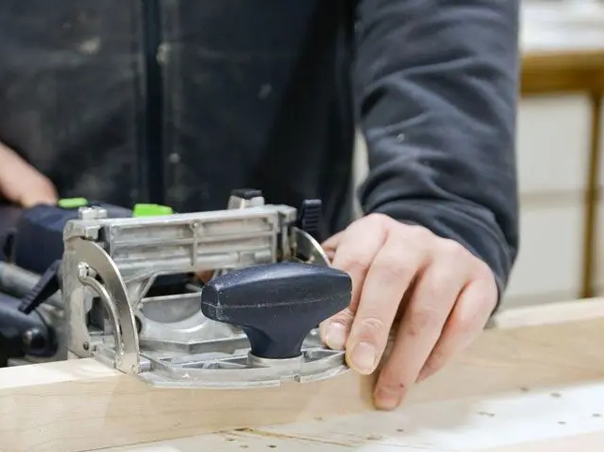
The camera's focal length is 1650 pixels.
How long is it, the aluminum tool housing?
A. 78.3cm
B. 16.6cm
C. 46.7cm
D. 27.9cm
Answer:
B
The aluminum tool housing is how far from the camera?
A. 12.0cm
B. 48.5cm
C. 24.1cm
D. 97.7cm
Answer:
D
